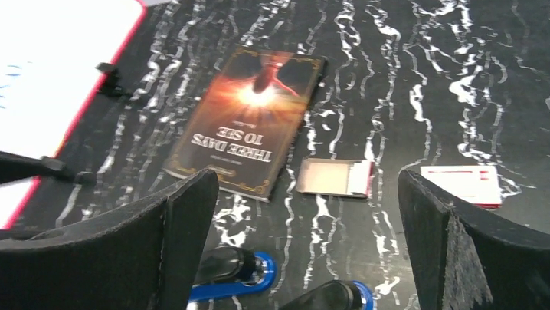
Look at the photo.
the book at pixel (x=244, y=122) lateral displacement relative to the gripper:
left: 9.0 centimeters
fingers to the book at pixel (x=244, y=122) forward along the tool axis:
20.7 centimeters
